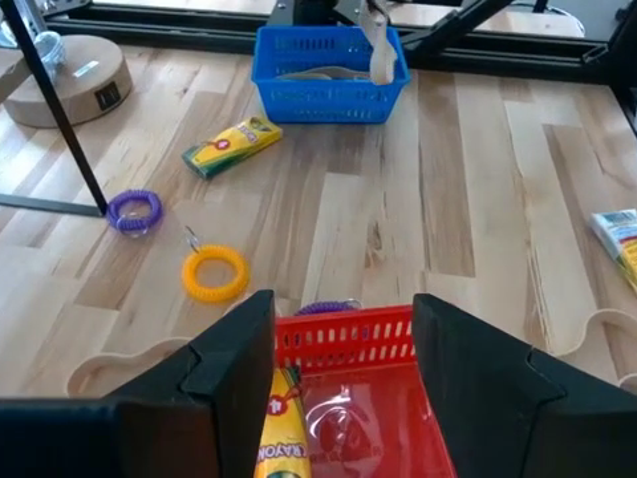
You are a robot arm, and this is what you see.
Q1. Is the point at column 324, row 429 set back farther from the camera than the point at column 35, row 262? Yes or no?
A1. no

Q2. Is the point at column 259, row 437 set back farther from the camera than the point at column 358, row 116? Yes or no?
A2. no

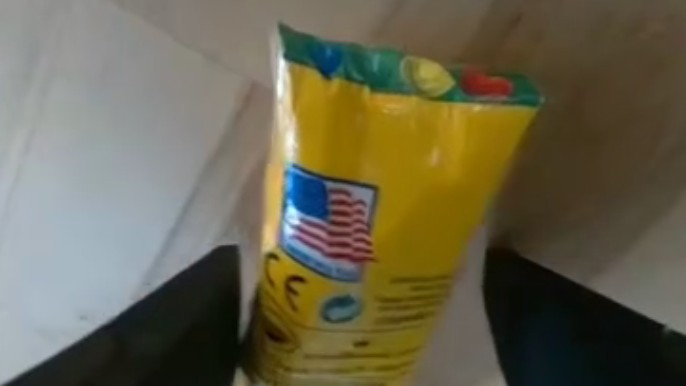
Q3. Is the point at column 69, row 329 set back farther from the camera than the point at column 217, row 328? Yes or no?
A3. yes

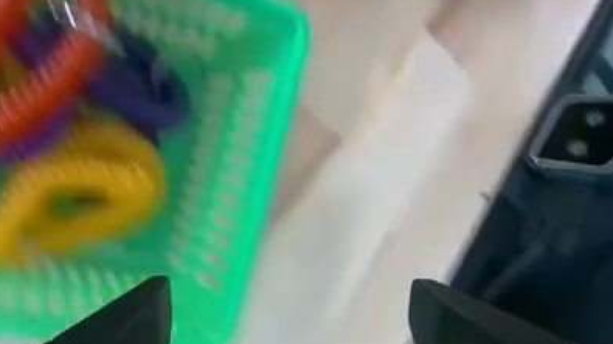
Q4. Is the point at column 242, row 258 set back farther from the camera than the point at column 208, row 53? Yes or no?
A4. no

